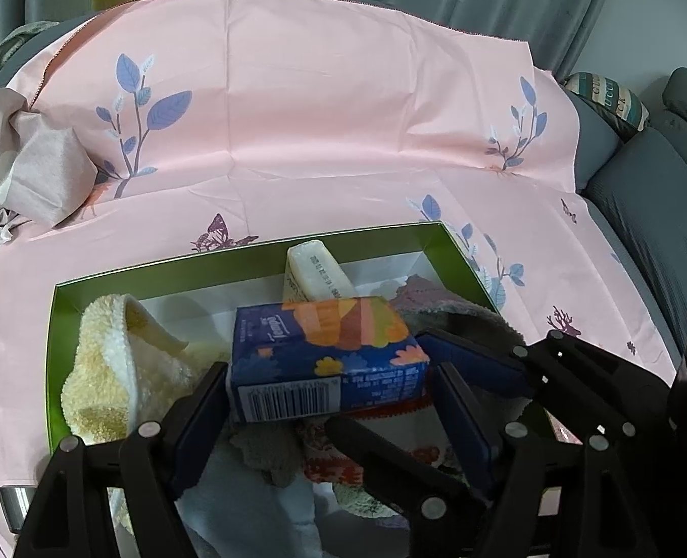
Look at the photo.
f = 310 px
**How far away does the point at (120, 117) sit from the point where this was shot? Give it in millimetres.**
About 246mm

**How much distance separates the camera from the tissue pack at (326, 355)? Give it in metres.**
About 0.103m

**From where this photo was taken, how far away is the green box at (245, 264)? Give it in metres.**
About 0.177m

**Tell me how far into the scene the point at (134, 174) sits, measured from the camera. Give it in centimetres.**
About 30.3cm

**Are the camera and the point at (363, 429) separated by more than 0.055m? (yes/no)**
Yes

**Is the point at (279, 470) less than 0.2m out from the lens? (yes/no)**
Yes

